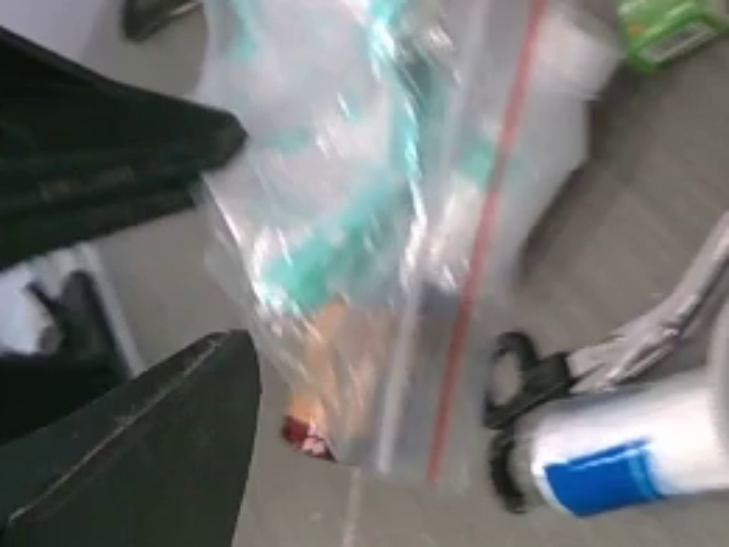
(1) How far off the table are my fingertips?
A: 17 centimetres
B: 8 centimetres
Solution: A
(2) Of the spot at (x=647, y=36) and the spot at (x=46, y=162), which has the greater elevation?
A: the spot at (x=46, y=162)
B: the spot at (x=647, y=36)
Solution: A
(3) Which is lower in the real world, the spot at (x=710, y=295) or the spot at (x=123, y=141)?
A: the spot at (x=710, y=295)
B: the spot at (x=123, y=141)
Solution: A
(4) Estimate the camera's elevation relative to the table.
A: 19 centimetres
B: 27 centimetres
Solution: B
